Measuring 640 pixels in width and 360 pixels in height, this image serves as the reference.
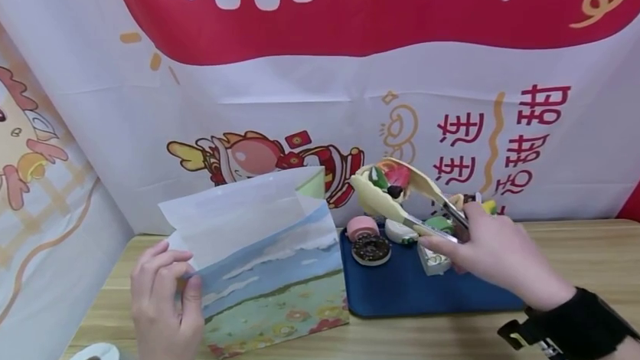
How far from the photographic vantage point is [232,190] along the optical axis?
0.455 metres

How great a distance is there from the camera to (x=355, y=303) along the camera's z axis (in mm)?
580

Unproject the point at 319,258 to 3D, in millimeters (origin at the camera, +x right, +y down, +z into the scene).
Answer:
(-1, 108, 449)

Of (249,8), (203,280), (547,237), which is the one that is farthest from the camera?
(547,237)

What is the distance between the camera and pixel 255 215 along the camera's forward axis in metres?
0.487

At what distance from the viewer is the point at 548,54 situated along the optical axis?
1.696 feet

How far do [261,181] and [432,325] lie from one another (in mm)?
355

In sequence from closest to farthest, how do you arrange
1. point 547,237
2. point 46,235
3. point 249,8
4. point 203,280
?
point 203,280 < point 249,8 < point 46,235 < point 547,237

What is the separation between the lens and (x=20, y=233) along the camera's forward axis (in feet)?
1.708

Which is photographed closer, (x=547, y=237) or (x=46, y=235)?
(x=46, y=235)

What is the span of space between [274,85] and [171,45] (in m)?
0.145

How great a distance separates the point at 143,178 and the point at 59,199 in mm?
150

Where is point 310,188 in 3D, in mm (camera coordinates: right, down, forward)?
(-13, 12, 462)

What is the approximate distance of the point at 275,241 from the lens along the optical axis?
0.391 metres

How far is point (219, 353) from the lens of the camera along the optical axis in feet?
1.682

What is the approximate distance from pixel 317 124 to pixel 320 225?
0.774 ft

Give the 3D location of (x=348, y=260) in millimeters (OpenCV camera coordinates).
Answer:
(53, 165, 662)

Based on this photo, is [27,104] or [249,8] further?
[27,104]

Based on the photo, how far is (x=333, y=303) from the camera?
515 millimetres

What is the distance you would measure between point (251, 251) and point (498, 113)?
439 mm

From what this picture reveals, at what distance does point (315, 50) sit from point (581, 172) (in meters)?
0.514

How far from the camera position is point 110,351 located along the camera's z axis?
1.499ft
